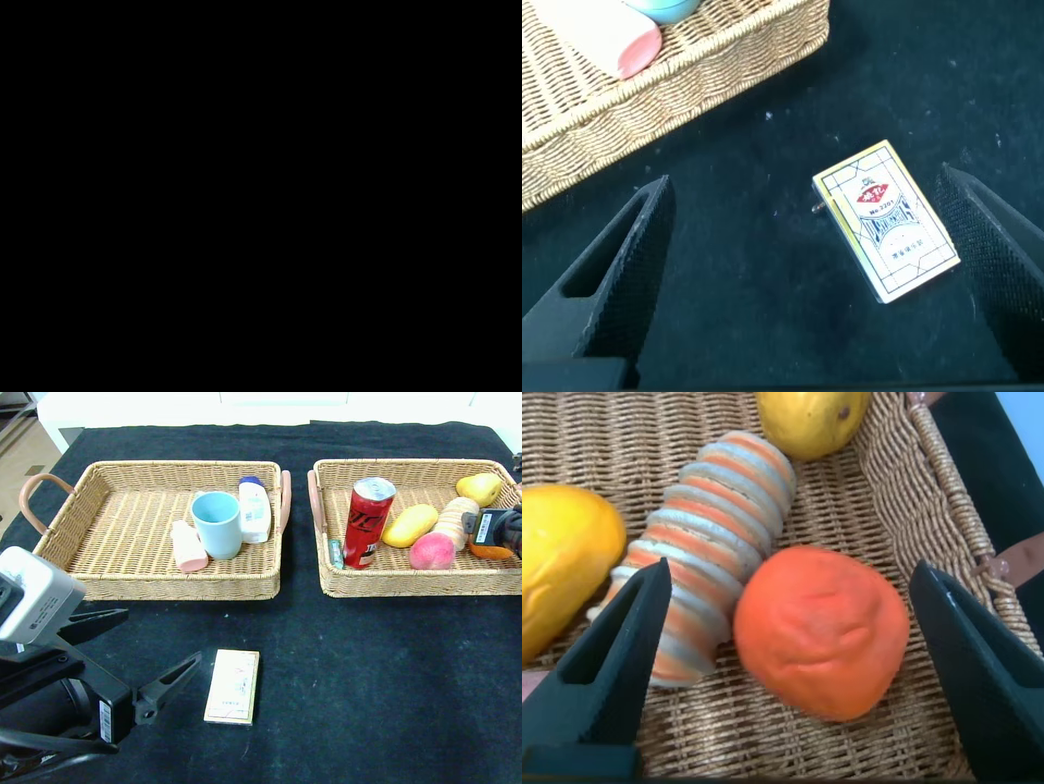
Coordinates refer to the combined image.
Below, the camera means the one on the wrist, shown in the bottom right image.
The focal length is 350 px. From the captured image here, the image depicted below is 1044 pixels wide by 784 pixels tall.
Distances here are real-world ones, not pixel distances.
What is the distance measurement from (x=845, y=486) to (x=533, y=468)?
198 millimetres

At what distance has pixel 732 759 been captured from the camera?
0.17m

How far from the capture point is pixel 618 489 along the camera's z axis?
0.686 feet

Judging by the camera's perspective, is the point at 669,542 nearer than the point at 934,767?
Yes

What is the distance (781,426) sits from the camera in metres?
0.21

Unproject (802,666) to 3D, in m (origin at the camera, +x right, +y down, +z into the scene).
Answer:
(0.008, 0.030, 0.136)

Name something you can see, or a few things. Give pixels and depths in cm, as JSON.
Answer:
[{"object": "orange", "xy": [821, 648], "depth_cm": 13.2}]

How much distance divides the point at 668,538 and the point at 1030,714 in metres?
0.14

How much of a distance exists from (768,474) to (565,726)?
15.9 centimetres

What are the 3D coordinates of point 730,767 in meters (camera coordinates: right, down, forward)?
(-0.026, 0.089, 0.172)

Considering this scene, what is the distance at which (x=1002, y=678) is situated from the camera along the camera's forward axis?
0.283 feet

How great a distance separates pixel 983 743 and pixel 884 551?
0.16 metres

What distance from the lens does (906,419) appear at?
20.6cm

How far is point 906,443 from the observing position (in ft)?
0.69

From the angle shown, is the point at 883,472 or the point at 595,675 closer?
the point at 595,675

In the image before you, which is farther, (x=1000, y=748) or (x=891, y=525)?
(x=891, y=525)

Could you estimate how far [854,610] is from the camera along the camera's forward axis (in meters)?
0.14

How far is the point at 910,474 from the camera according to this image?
21.0 cm
